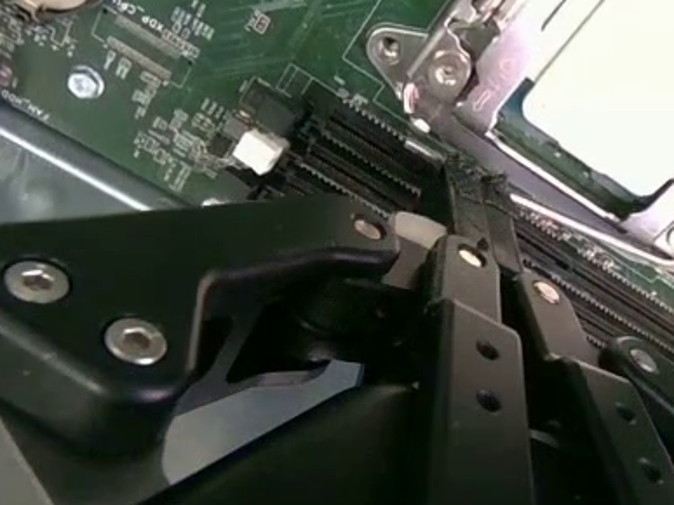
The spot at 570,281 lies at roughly 171 mm from the camera.
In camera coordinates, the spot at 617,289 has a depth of 171 mm.
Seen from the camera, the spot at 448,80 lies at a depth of 142 mm.
